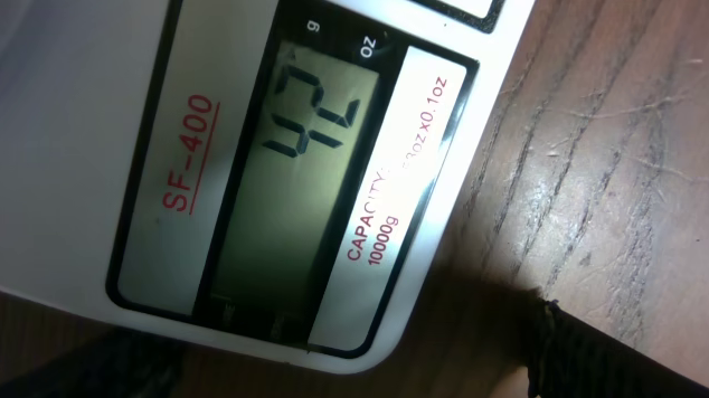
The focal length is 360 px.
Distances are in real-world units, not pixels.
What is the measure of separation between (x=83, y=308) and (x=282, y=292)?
0.136 feet

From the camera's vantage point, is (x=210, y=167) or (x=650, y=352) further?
(x=650, y=352)

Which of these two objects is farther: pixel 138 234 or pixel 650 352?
pixel 650 352

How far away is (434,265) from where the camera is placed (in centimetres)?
9.2

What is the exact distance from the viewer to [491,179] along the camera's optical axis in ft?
0.290

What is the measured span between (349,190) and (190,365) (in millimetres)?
66

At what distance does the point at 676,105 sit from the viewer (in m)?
0.086

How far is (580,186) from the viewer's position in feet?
0.292

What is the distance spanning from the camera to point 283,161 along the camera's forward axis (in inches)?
2.84

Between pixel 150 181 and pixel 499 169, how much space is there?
0.252 ft

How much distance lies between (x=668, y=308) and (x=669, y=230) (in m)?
0.021

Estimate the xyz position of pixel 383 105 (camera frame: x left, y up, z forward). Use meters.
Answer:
(-0.006, 0.018, 0.071)

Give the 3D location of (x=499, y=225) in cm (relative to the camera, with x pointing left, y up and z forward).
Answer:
(-3.6, -0.7, 9.0)

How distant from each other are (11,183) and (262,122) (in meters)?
0.049

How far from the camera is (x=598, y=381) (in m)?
0.071

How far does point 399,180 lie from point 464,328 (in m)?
0.047

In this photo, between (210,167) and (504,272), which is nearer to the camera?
(210,167)

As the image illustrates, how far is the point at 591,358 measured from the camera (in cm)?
7.3

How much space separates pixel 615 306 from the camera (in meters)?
0.095

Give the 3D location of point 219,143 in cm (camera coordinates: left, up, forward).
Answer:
(2.6, 1.1, 7.0)

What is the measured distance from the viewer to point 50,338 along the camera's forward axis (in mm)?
92
